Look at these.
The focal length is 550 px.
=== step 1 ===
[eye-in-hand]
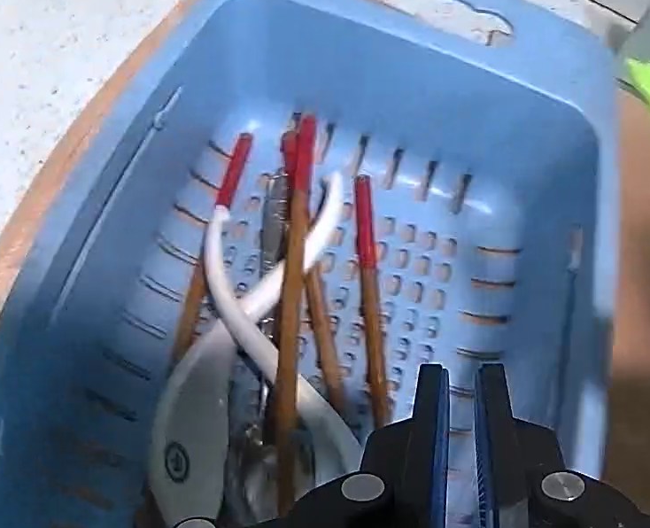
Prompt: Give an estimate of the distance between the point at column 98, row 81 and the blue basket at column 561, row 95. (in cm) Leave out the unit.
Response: 23.7

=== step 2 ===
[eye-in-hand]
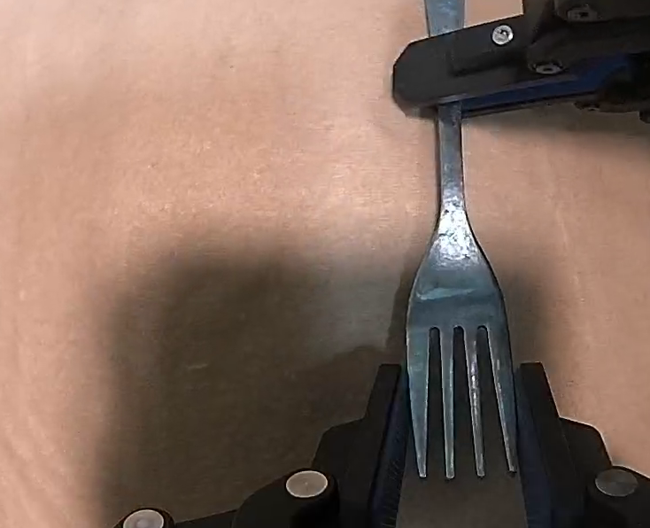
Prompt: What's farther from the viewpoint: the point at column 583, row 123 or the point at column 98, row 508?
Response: point at column 583, row 123

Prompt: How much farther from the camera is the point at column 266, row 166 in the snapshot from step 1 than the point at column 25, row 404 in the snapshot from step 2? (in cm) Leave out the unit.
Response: 12.8

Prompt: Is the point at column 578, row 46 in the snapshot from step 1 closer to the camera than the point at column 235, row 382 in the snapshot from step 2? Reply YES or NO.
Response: NO.

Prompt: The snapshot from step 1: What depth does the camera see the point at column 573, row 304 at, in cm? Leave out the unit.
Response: 17.5

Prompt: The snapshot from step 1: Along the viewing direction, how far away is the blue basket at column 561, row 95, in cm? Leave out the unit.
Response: 20.2

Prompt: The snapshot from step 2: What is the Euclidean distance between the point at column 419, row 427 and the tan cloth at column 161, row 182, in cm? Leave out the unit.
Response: 9.1

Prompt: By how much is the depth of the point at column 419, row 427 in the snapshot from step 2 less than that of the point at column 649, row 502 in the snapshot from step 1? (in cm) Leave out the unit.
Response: 6.7

